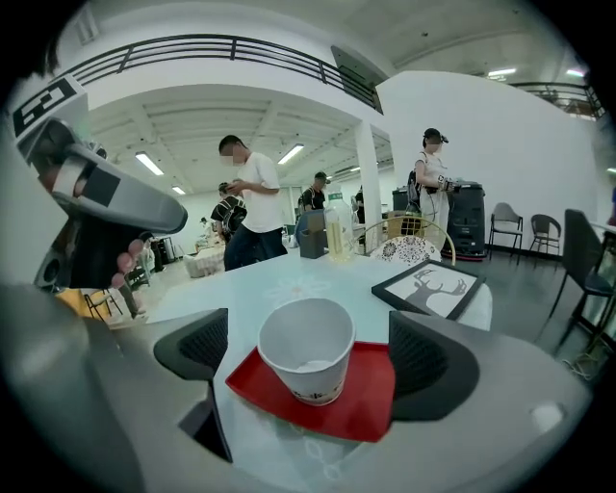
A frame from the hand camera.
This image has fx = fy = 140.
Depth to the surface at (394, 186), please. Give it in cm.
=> around 430.3 cm
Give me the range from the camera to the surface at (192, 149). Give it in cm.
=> around 229.0 cm
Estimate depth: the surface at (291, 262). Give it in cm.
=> around 51.1 cm
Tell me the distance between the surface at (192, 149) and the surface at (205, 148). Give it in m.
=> around 0.294 m
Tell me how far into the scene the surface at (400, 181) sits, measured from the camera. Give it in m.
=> around 2.435 m
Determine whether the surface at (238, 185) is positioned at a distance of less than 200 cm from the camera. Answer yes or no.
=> yes
